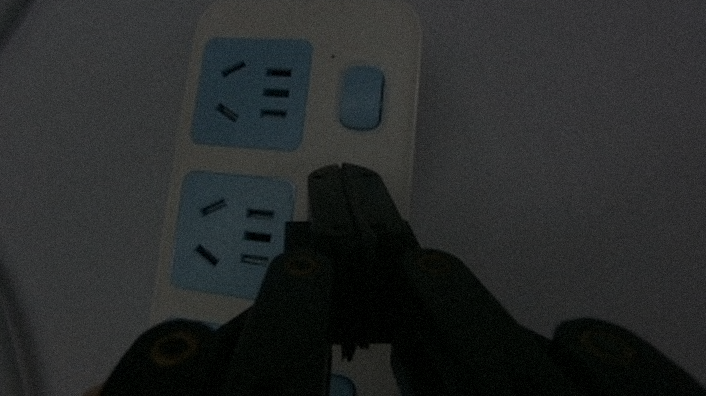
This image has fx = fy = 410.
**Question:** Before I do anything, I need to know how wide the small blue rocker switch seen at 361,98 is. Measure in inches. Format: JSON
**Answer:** {"estimate_in": 0.4}

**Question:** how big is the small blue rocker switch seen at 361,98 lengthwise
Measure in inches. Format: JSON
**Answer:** {"estimate_in": 0.7}

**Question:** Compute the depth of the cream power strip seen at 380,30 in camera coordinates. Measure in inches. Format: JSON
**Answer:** {"estimate_in": 4.6}

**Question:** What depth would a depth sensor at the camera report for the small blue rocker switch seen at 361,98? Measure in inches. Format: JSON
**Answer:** {"estimate_in": 4.4}

